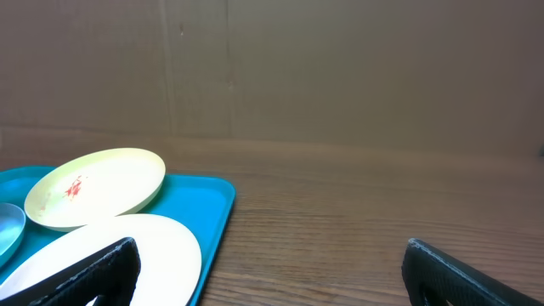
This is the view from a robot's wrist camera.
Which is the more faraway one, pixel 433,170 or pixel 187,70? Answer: Comparing how far pixel 433,170 and pixel 187,70 are from the camera, the farther is pixel 187,70.
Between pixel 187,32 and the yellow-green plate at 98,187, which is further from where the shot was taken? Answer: Of the yellow-green plate at 98,187 and pixel 187,32, the one with the larger depth is pixel 187,32.
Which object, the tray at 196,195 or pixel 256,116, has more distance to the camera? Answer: Of the tray at 196,195 and pixel 256,116, the one sitting further away is pixel 256,116.
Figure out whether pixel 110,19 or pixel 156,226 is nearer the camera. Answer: Comparing how far pixel 156,226 and pixel 110,19 are from the camera, the nearer is pixel 156,226.
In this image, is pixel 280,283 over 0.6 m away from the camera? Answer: No.
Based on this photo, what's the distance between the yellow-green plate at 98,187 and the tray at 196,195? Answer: A straight line from the yellow-green plate at 98,187 to the tray at 196,195 would be 0.161 m long.
